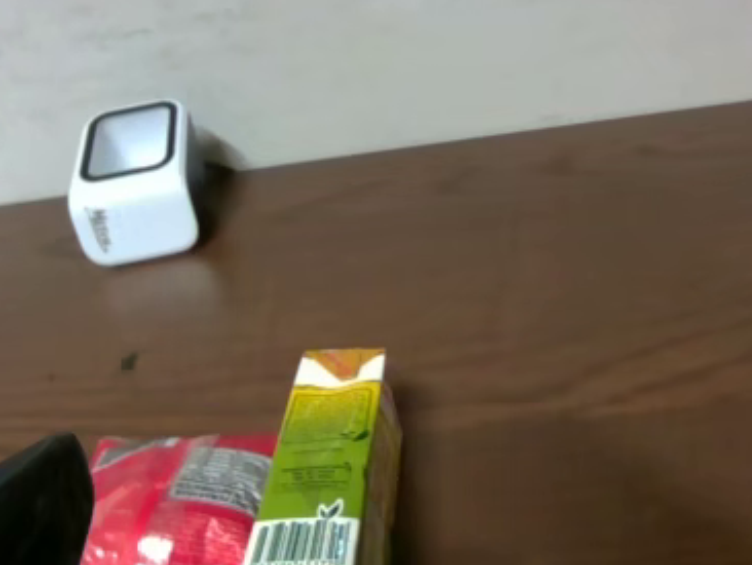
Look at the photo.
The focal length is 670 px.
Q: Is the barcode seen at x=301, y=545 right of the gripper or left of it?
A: Left.
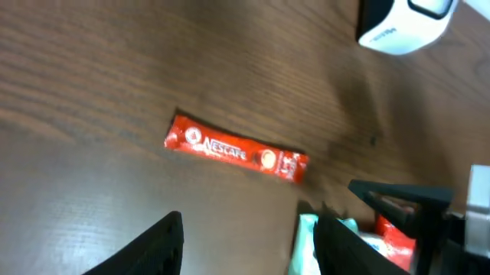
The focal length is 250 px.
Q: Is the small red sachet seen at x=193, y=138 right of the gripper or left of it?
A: Left.
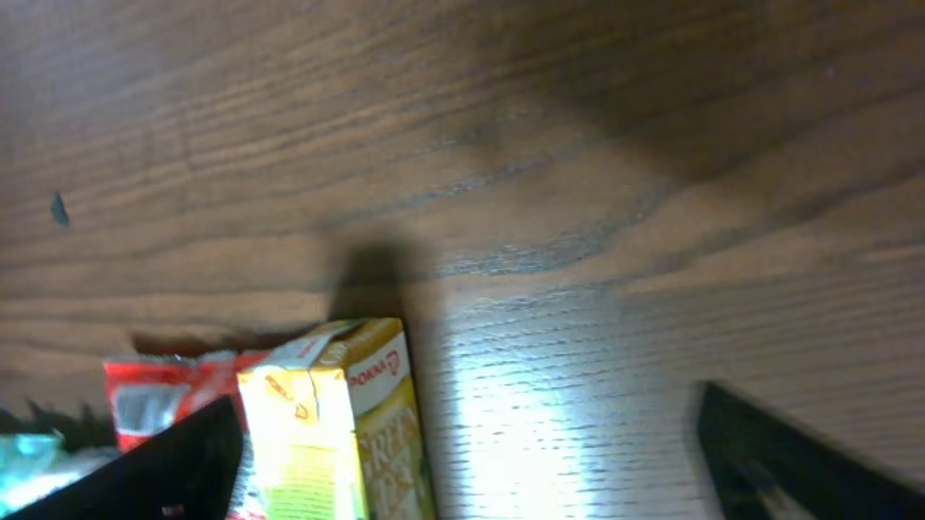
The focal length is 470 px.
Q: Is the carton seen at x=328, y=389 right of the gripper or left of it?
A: Left.
